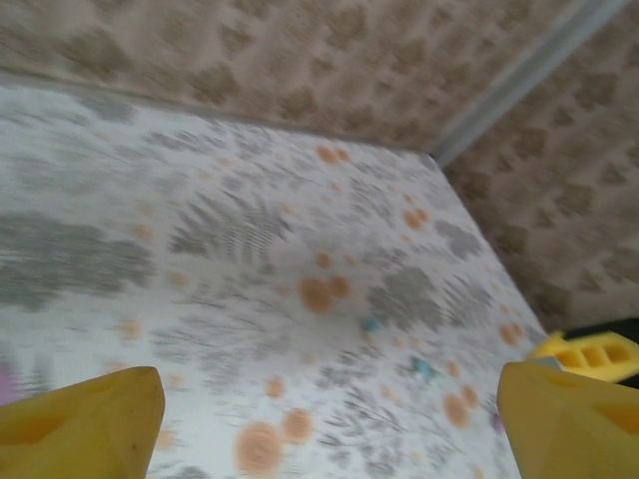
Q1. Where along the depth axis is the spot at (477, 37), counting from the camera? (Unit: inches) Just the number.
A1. 25.5

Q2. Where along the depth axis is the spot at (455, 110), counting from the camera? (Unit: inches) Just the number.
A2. 31.9

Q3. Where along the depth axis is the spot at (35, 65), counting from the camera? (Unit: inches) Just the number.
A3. 16.2

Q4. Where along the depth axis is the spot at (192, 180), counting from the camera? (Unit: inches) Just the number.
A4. 17.2

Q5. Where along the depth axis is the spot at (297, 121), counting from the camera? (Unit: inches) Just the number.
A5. 25.5

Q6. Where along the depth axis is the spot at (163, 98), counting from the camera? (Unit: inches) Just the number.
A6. 19.9

